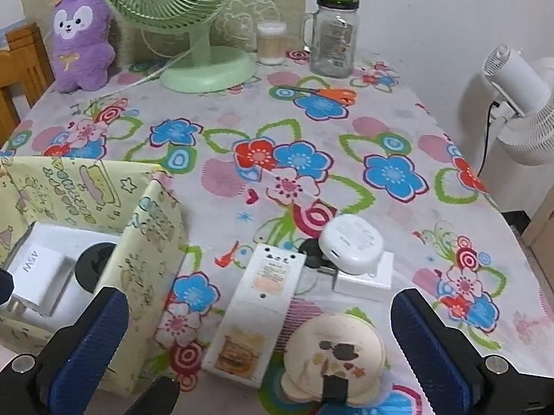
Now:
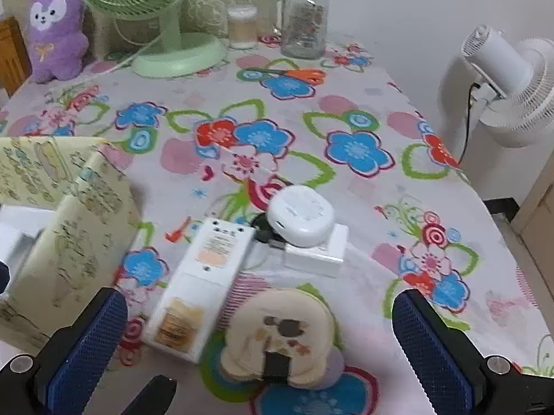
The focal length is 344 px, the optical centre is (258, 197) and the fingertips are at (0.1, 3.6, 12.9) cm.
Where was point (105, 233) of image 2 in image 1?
[160, 261]
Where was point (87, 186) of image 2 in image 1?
[147, 216]
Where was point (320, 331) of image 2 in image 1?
[373, 354]
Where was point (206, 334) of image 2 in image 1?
[266, 360]
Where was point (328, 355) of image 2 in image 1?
[381, 376]
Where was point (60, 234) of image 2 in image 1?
[124, 268]
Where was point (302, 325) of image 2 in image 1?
[356, 348]
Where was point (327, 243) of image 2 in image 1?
[376, 270]
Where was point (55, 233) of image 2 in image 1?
[120, 267]
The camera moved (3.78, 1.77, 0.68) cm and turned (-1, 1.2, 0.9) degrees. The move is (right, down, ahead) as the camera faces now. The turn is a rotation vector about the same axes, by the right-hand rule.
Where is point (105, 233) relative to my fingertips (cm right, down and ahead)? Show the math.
Match in image 1: (160, 261)
Lens distortion: too large to triangulate
Depth by eye: about 23.9 cm
Right of the camera: about -11.5 cm
Down from the camera: about 2.7 cm
From the fingertips = (right, down, depth) - fingertips = (-11.5, 2.7, 23.9) - (0.1, 3.6, 12.9) = (-11.6, -0.9, 11.0) cm
Between the fingers? no
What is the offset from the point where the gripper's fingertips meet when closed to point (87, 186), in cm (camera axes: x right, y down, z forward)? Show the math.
Match in image 1: (147, 216)
Lens distortion: too large to triangulate
Depth by eye: about 21.3 cm
Right of the camera: about -11.7 cm
Down from the camera: about -0.7 cm
From the fingertips = (right, down, depth) - fingertips = (-11.7, -0.7, 21.3) - (0.1, 3.6, 12.9) = (-11.8, -4.3, 8.4) cm
Between the fingers? no
